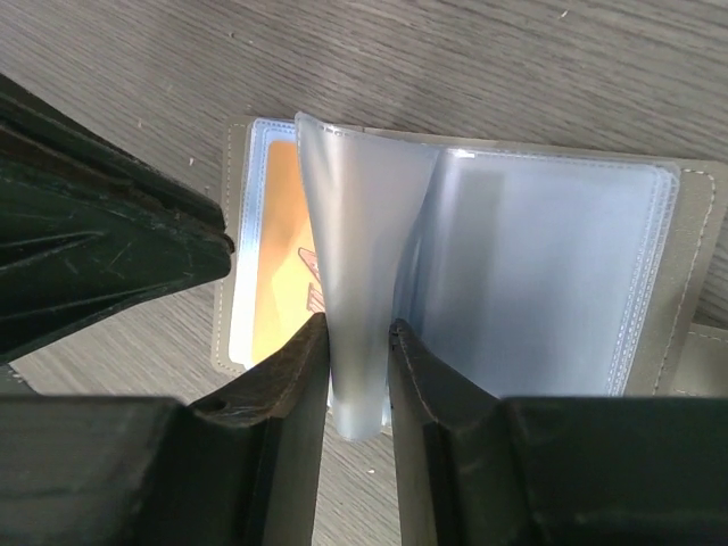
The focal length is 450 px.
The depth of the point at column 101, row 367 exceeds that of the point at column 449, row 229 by 9.1 cm.
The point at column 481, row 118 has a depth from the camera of 13.4 cm.
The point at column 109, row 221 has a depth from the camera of 10.8 cm.
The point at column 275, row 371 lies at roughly 9.5 cm from the camera.
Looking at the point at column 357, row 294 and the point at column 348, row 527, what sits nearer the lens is the point at column 357, row 294.
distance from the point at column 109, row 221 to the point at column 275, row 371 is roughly 5.6 cm
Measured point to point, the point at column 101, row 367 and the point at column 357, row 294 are 16.9 cm apart.
